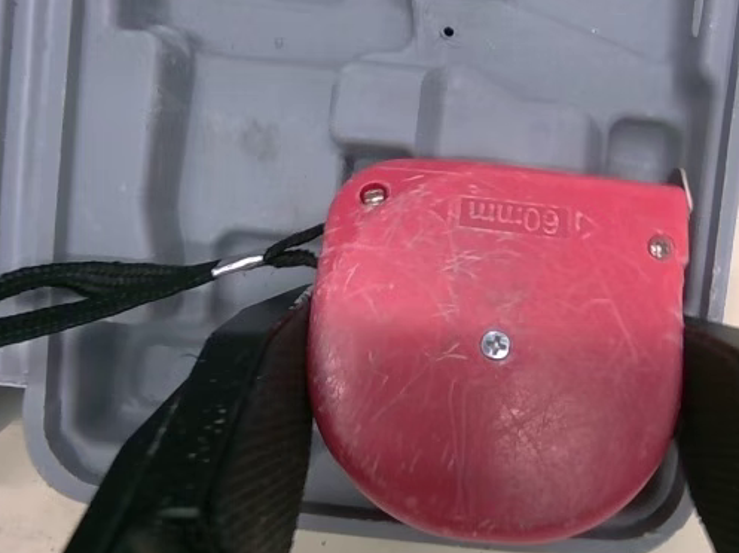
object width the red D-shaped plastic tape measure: 0.056 m
